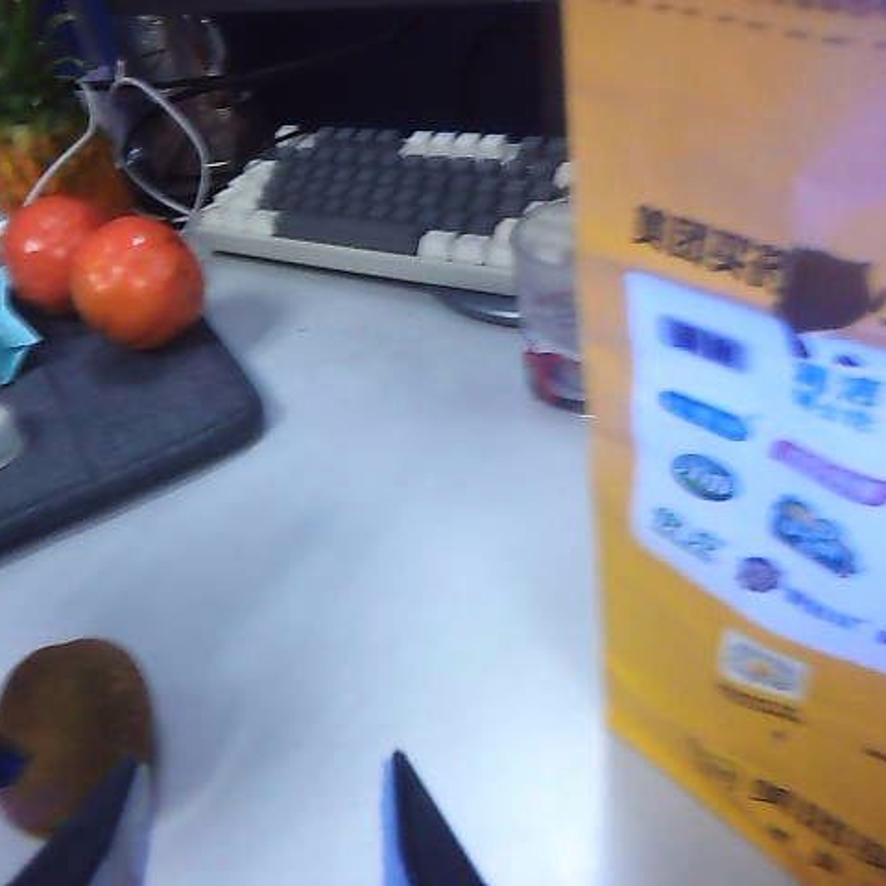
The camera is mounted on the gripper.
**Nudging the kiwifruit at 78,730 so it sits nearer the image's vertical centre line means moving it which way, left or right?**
Right.

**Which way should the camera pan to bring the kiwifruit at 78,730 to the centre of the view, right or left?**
Left.

